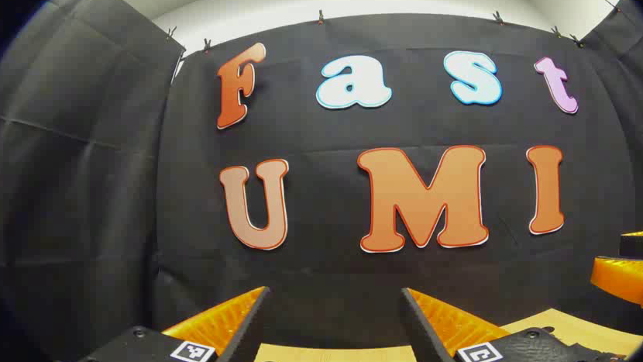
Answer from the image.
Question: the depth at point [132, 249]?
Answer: In this image, the depth of point [132, 249] is roughly 28.7in.

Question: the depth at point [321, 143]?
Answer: In this image, the depth of point [321, 143] is roughly 28.3in.

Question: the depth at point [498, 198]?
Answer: In this image, the depth of point [498, 198] is roughly 23.3in.

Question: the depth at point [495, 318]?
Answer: In this image, the depth of point [495, 318] is roughly 20.8in.

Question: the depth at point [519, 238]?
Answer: In this image, the depth of point [519, 238] is roughly 21.6in.

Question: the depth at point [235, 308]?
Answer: In this image, the depth of point [235, 308] is roughly 4.3in.

